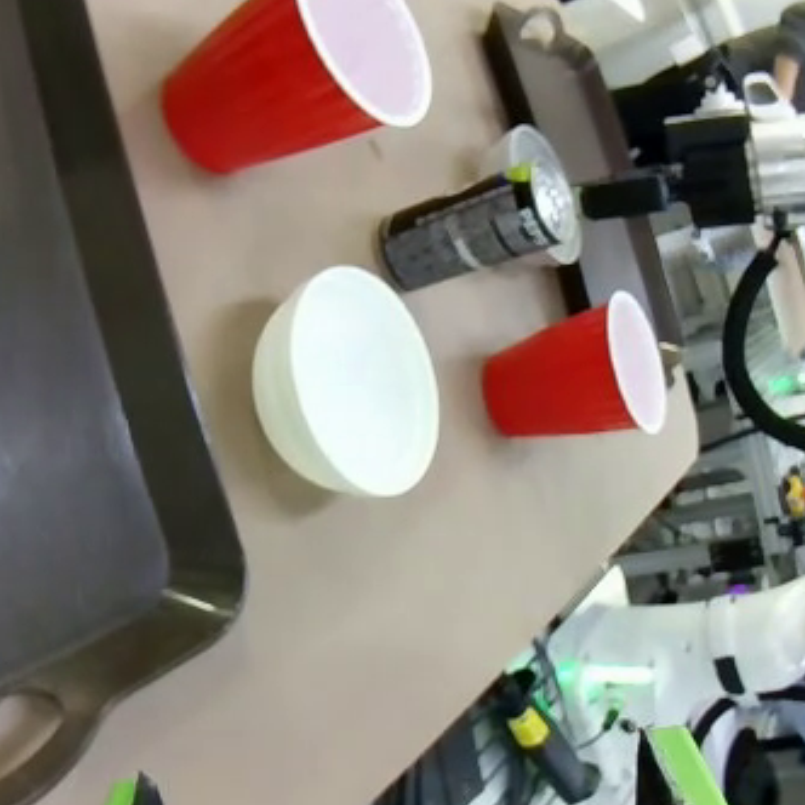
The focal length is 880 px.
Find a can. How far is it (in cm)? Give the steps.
Location: (507, 214)
Opposite edges: (464, 189), (488, 266)
Apparent size = √((488 - 464)² + (266 - 189)²) = 81 px
Physical size ≈ 4.6 cm
Distance = focal length × physical size / apparent size = 880 × 4.6 / 81 = 50.0 cm
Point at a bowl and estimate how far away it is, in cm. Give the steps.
Location: (347, 401)
Opposite edges: (345, 267), (345, 493)
Apparent size = 493 - 267 = 226 px
Physical size ≈ 11.1 cm
Distance = focal length × physical size / apparent size = 880 × 11.1 / 226 = 43.2 cm
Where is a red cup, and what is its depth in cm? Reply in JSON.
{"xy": [321, 61], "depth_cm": 34.4}
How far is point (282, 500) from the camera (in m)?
0.437
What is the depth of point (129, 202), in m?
0.355
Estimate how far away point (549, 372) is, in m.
0.562
